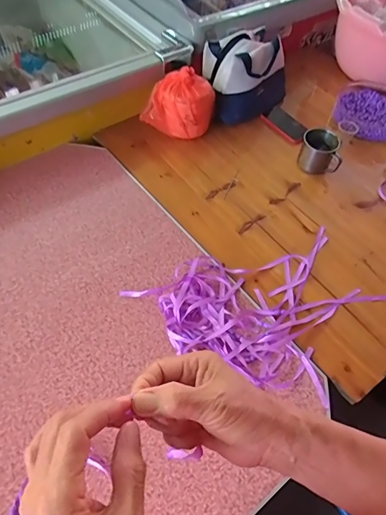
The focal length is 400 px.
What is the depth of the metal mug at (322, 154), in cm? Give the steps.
Edge pixels: (319, 128), (319, 174)
True size ≈ 11.4 cm
Apparent size = 174 - 128 = 46 px
Distance = focal length × true size / apparent size = 400 × 11.4 / 46 = 99.1 cm
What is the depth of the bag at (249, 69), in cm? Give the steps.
Edge pixels: (244, 29), (244, 121)
True size ≈ 24.5 cm
Apparent size = 121 - 29 = 92 px
Distance = focal length × true size / apparent size = 400 × 24.5 / 92 = 106.5 cm
